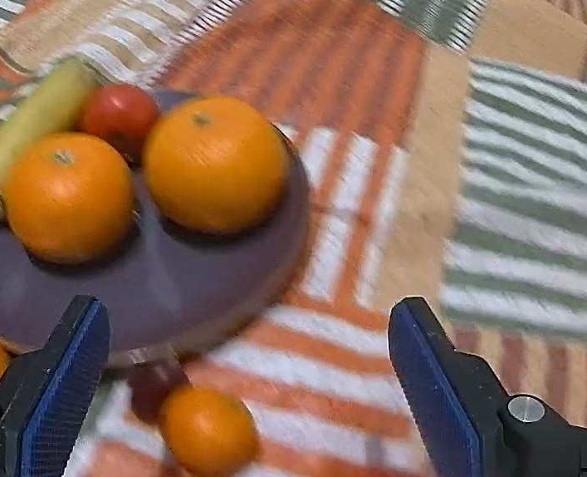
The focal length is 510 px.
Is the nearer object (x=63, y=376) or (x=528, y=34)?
(x=63, y=376)

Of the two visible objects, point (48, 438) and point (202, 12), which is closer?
point (48, 438)

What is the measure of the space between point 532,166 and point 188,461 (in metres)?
0.252

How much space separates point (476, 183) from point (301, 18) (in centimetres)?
20.3

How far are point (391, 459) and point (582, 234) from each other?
0.170 meters

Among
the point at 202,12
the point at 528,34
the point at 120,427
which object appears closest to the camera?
the point at 120,427

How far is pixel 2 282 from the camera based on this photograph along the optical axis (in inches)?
8.53

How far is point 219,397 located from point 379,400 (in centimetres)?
6.7

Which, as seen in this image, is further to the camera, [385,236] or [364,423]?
[385,236]

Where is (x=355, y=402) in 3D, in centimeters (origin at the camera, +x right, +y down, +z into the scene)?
(2.6, 6.7, 20.1)

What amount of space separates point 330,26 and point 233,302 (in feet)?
0.880

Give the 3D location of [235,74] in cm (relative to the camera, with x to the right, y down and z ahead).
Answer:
(-3.9, -11.0, 33.3)

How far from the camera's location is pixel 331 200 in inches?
10.40

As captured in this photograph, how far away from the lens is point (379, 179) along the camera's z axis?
10.75 inches

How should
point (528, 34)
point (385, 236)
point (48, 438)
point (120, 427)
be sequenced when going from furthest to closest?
point (528, 34)
point (385, 236)
point (120, 427)
point (48, 438)

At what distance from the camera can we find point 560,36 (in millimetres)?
426

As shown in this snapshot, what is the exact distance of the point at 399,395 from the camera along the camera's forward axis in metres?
0.204

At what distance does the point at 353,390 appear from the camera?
0.667ft

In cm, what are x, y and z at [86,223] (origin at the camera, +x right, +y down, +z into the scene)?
(-8.9, -0.5, 20.9)

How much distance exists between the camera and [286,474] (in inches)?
7.15

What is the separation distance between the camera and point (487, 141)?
30.0 cm

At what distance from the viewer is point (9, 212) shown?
0.209 meters

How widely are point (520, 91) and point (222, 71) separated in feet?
0.694
